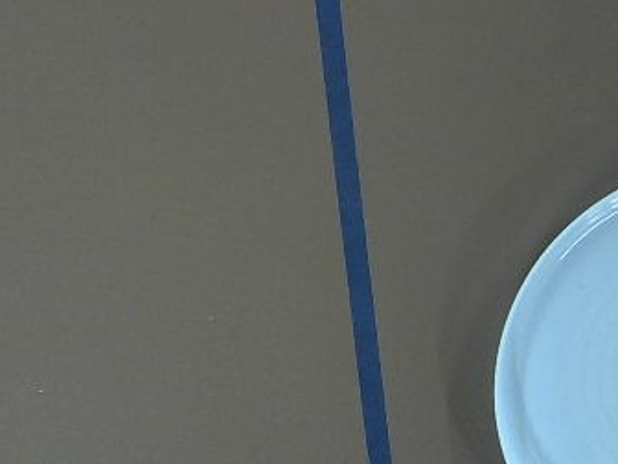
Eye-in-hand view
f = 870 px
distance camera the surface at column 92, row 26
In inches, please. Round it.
14
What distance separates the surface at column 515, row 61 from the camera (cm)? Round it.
36
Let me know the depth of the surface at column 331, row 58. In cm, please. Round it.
36
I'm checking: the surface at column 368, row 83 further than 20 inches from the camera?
no
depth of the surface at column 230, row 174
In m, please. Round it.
0.36
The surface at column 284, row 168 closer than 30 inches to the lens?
yes
